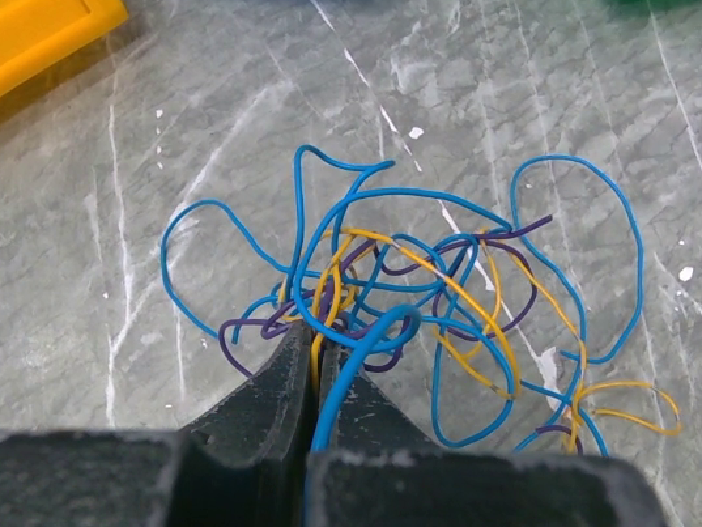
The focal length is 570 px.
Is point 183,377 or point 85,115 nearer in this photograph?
point 183,377

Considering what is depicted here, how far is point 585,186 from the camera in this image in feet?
0.90

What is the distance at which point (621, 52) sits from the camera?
0.30 m

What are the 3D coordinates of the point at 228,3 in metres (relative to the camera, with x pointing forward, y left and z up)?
(0.305, 0.066, 0.140)

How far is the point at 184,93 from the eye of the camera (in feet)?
0.94

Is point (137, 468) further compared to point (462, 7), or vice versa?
point (462, 7)

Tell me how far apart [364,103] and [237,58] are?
71 millimetres

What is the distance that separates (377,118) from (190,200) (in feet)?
0.33

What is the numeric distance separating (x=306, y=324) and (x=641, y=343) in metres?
0.18

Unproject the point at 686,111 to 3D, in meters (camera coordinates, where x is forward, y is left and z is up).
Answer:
(0.290, -0.173, 0.078)

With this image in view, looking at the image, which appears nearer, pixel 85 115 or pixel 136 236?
pixel 136 236

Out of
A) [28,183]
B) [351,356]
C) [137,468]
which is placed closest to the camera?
[137,468]

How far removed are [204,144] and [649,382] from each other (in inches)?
9.07

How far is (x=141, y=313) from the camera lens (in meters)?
0.25

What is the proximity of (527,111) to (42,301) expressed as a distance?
247 mm

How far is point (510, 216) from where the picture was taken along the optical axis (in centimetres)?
26.7

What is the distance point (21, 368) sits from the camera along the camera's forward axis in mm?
237

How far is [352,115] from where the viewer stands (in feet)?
0.93

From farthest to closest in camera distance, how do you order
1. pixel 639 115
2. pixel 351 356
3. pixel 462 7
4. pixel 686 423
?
pixel 462 7, pixel 639 115, pixel 686 423, pixel 351 356

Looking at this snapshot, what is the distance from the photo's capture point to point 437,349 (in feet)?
0.80

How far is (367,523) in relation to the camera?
31mm

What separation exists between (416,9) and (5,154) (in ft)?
0.73

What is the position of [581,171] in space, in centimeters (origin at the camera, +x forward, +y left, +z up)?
(27.6, -11.2, 4.5)
